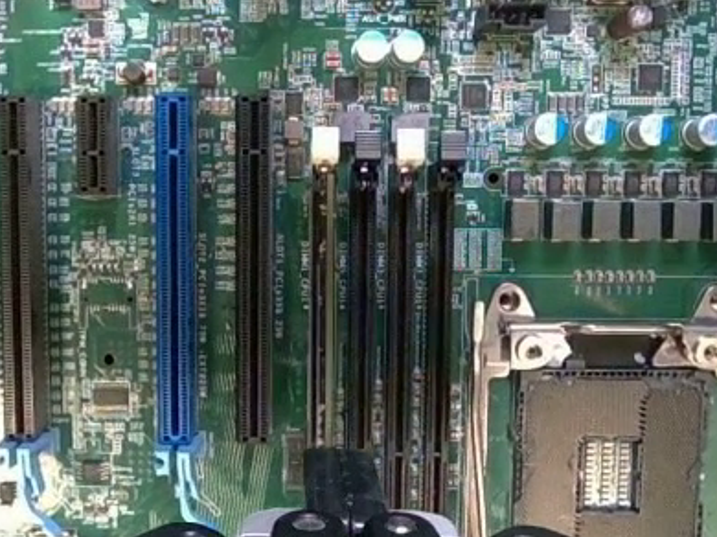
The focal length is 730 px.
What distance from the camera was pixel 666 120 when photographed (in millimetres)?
191

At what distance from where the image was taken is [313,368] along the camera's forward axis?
0.625 feet

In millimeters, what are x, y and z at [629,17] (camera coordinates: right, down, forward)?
(66, -61, 184)

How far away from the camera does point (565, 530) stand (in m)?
0.202

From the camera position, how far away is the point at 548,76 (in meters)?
0.193

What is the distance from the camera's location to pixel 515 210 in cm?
19.2

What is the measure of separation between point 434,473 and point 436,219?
2.67 inches

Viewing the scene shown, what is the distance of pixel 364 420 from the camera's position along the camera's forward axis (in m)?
0.193

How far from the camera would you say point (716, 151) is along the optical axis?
0.653ft

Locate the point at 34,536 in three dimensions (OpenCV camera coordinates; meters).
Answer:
(-0.089, 0.074, 0.190)

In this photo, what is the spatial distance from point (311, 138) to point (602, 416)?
0.107 meters

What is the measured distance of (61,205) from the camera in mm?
184

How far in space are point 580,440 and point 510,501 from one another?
2.5 centimetres

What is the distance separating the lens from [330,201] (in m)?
0.185

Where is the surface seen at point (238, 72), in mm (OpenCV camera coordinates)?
(-31, -51, 186)

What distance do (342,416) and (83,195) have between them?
3.53 inches

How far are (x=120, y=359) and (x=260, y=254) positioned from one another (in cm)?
4.7

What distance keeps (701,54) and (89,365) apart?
181 mm
